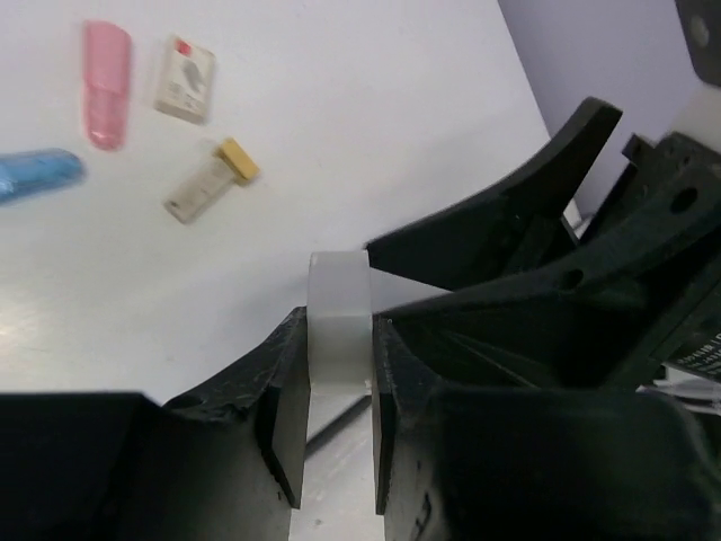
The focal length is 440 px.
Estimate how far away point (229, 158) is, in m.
0.32
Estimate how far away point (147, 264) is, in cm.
30.0
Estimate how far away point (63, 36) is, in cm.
28.9
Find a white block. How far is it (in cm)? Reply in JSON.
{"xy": [339, 275], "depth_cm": 14.6}
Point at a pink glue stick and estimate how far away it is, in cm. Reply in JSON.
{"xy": [106, 42], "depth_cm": 29.3}
